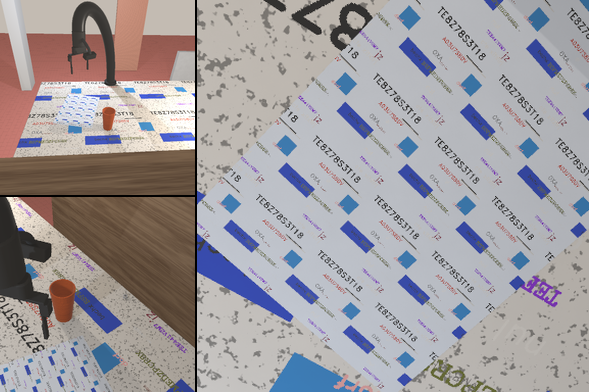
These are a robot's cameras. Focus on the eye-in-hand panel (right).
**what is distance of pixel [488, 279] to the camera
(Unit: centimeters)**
35.6

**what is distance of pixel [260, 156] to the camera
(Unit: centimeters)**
33.6

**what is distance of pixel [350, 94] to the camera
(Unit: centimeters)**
32.4

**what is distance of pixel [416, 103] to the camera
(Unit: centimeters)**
32.5

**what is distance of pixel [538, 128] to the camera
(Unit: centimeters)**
32.7

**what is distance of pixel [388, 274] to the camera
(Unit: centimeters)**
35.6

